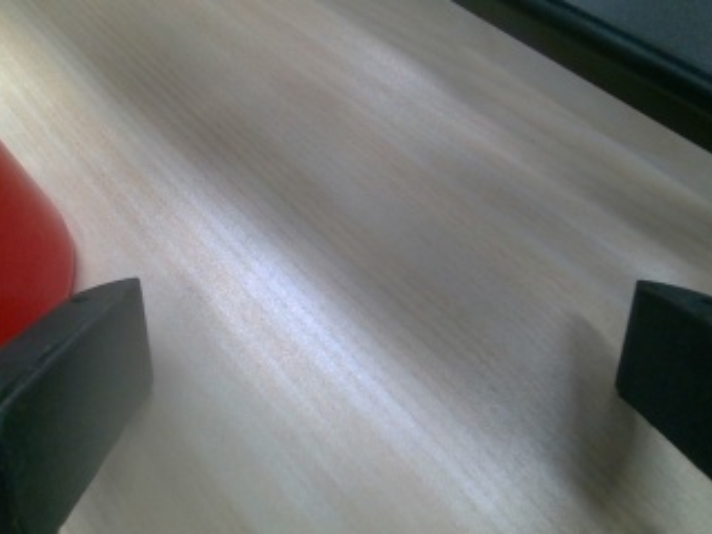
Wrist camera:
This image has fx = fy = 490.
How far does the camera sit from the spot at (532,41)? No need to be exact.
138 millimetres
How far does the camera sit from the spot at (461,492)? No need to be exact.
89 millimetres
How far does the camera sit from the spot at (310,99)? No need to be exact.
131 millimetres
